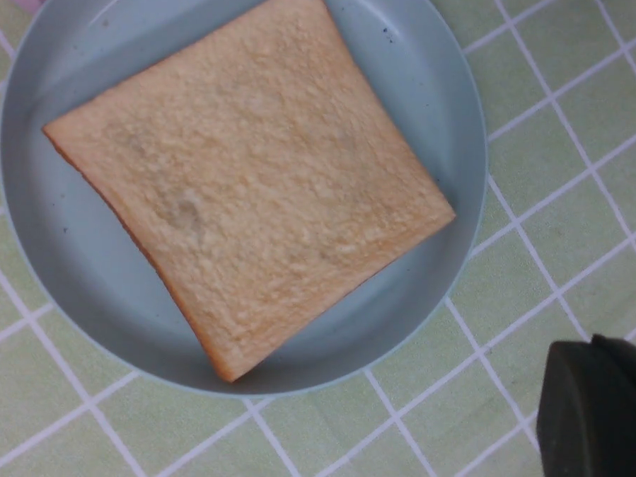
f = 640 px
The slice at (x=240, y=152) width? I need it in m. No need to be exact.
Close to 0.11 metres.
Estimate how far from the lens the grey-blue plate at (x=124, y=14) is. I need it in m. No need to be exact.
Approximately 0.25 metres.
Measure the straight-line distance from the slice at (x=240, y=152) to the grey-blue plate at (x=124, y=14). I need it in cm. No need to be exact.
It's about 7 centimetres.
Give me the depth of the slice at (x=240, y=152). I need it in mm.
The slice at (x=240, y=152) sits about 244 millimetres away.
